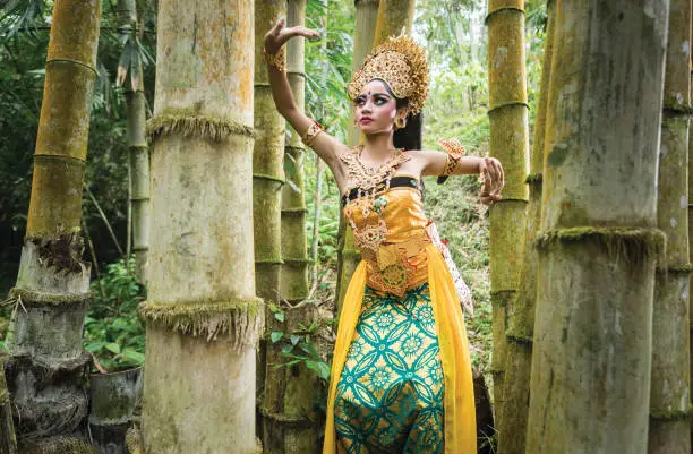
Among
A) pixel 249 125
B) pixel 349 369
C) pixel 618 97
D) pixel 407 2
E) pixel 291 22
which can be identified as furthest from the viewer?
pixel 291 22

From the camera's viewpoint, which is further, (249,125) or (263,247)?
(263,247)

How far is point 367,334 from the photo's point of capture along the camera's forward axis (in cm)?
216

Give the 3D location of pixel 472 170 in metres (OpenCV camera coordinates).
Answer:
(0.56, -0.25, 2.38)

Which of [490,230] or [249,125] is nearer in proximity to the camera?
[249,125]

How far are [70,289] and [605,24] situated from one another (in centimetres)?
274

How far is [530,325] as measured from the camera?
200 centimetres

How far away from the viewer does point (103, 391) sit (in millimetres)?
3008

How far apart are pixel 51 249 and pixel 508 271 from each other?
7.90 ft

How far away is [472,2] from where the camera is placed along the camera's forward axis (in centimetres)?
497

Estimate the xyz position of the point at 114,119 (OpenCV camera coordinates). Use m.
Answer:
(-3.13, -1.45, 7.26)

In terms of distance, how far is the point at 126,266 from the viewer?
6.72 m

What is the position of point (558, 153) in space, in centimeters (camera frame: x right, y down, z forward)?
(47, -16, 120)

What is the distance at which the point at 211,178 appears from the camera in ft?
4.48

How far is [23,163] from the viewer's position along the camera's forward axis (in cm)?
709

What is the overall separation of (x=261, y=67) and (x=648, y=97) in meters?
2.15

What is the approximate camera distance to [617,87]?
1123 millimetres

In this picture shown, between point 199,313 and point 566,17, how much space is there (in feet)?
3.61

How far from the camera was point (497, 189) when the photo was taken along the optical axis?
225 cm

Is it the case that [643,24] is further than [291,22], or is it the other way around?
[291,22]

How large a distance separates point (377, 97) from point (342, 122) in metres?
3.37

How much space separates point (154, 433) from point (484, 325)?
443 cm

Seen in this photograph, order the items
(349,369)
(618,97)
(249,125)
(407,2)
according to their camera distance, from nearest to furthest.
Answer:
(618,97) < (249,125) < (349,369) < (407,2)
